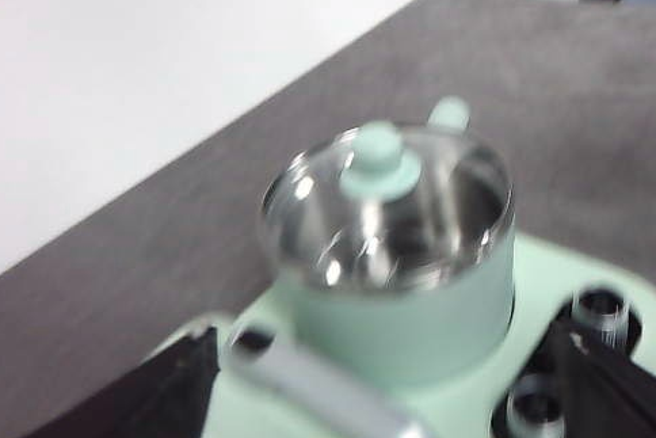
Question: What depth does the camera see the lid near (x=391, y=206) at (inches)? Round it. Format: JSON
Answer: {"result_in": 15}

